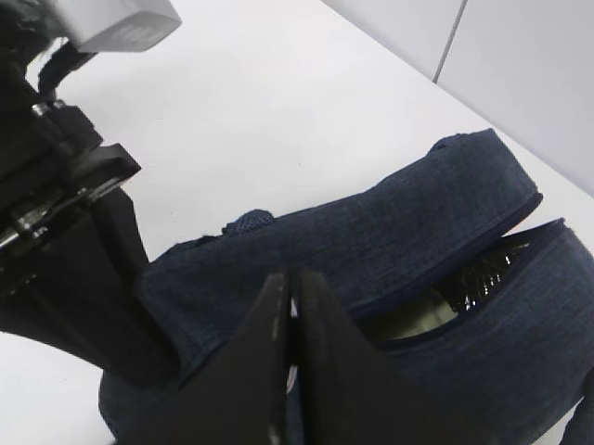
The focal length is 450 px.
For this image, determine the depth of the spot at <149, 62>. ~0.574 m
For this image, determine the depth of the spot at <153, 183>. ~0.448 m
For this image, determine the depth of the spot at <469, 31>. ~0.509 m
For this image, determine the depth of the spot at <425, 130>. ~0.523 m
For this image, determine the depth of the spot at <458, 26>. ~0.518 m
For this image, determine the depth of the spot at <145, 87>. ~0.542 m
